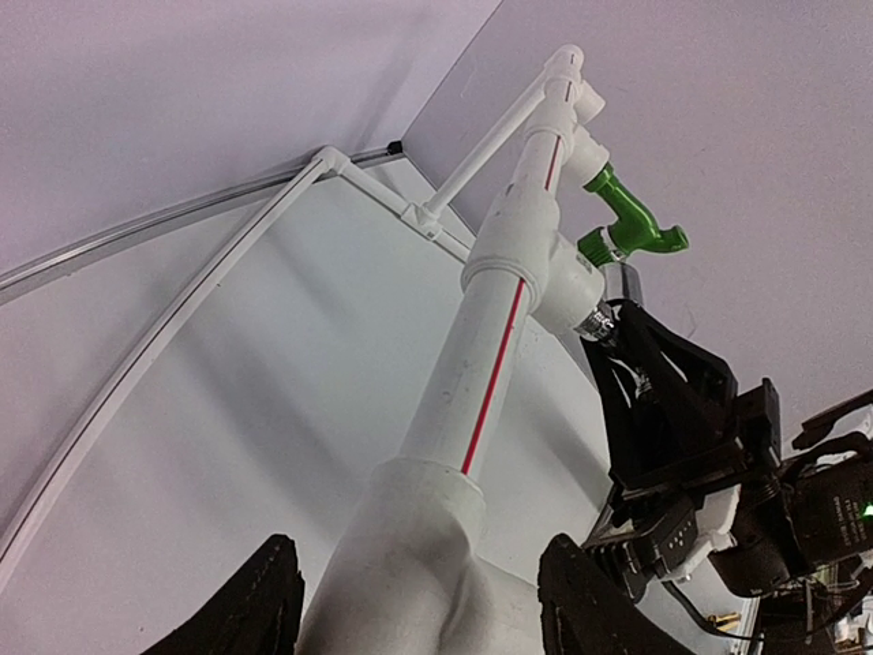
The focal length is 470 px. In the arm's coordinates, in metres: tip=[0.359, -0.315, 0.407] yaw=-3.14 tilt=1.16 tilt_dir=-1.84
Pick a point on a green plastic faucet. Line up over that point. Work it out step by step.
Green plastic faucet: pixel (634, 232)
Going straight down, the gripper lands at: (412, 557)
Gap right in the picture ≈ 0.186 m
Gap up in the picture ≈ 0.224 m
Picture right, in the arm's axes = (cos(yaw), sin(yaw)) = (cos(-3.14), sin(-3.14)) = (-1.000, -0.002)
Picture up, in the arm's axes = (-sin(yaw), cos(yaw)) = (0.002, -1.000)
Move = gap right · picture right + gap up · picture up = 0.186 · (-1.000, -0.002) + 0.224 · (0.002, -1.000) = (-0.186, -0.224) m
Target = tip + move = (0.359, -0.315) + (-0.186, -0.224) = (0.173, -0.539) m
Distance to move = √((-0.186)² + (-0.224)²) = 0.291 m
Lined up to begin with (within 0.02 m)? 0.291 ≥ 0.02, so no
